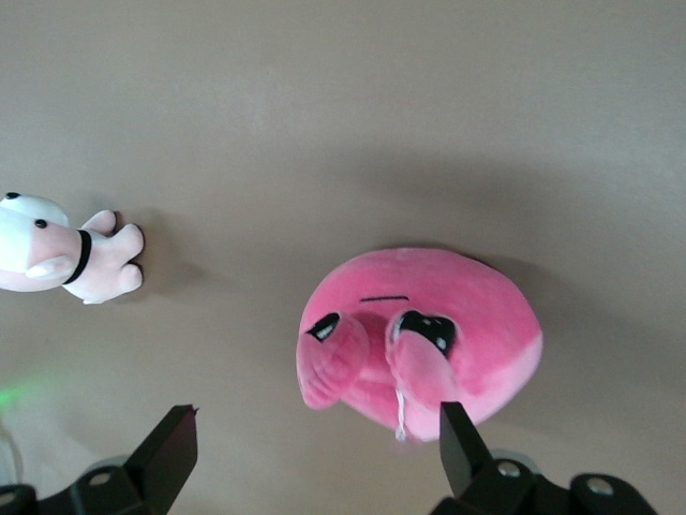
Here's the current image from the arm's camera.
camera depth of the point at (x=159, y=61) (centimetres): 49.4
depth separation the point at (x=240, y=142) to the point at (x=65, y=479) (centimetres): 34.3
d(the point at (x=159, y=61), the point at (x=65, y=479)) (centimetres): 80.4
depth of the point at (x=669, y=140) (centimetres): 29.4
the point at (x=281, y=132) depth estimate (centimetres): 43.6
range the point at (x=295, y=340) to the point at (x=669, y=140) (centimetres): 38.9
